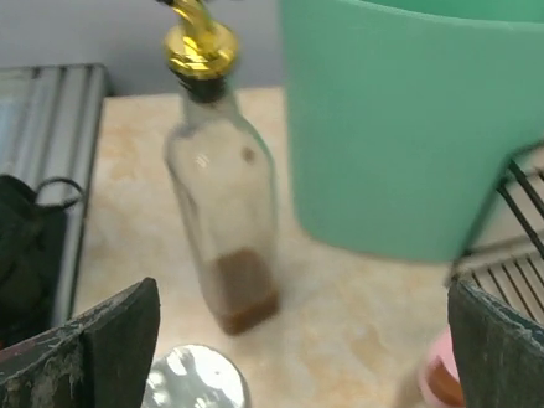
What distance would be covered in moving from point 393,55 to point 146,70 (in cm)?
43.4

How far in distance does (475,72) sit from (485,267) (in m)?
0.23

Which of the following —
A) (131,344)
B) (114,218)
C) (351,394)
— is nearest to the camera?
(131,344)

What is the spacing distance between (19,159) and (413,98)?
0.42 meters

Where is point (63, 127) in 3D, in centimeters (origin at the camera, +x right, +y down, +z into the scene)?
(-22.0, -8.1, 59.1)

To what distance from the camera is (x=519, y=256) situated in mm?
466

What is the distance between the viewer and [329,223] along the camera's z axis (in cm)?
45.9

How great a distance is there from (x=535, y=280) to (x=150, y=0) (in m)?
0.48

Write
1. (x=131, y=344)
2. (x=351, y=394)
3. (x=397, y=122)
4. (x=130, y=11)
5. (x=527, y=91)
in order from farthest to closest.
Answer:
(x=130, y=11) → (x=351, y=394) → (x=397, y=122) → (x=527, y=91) → (x=131, y=344)

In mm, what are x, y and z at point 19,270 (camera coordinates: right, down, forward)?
(-185, 49, 408)

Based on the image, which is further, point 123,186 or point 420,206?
point 123,186

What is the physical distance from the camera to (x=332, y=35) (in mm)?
295

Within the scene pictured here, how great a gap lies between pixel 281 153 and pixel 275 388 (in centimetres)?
24.9

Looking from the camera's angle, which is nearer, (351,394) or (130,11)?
(351,394)

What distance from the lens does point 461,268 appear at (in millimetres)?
468

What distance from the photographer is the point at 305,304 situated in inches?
17.96

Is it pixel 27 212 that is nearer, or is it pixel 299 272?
pixel 27 212

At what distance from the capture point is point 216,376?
270 mm

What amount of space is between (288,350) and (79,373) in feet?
1.14

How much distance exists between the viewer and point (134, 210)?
0.52m

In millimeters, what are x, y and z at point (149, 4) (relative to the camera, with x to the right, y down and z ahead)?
(-130, -214, 595)

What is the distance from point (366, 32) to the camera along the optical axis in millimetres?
285

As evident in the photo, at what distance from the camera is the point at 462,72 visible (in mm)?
288
